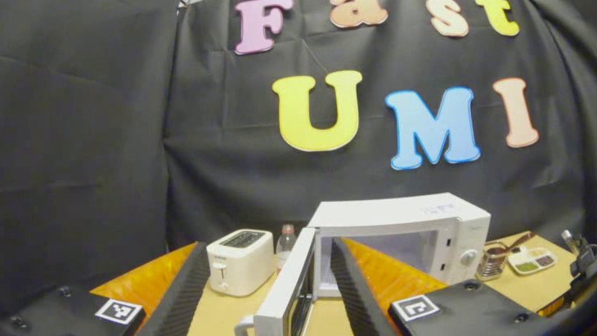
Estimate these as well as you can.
Input: In three-dimensional space, how far apart are point <421, 155> and point <294, 180>?
Output: Approximately 19.1 inches
Input: Compute the depth of point <421, 155> in camera coordinates.
Output: Approximately 35.0 inches
Input: please estimate depth for point <360, 84>
Output: Approximately 37.0 inches
Input: Which of these is closer to the viewer: point <84, 207> or point <130, 131>?
Output: Point <84, 207>
